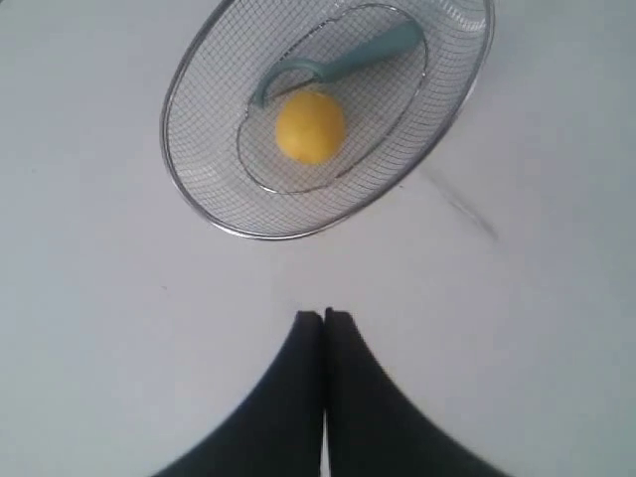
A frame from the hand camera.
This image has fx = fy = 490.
depth at the lemon at pixel (x=310, y=123) (cm):
39.9
est. distance the handle at pixel (x=396, y=42) to the lemon at pixel (x=310, y=123) (cm):
11.6
object width the lemon at pixel (x=310, y=123) (cm):
5.8
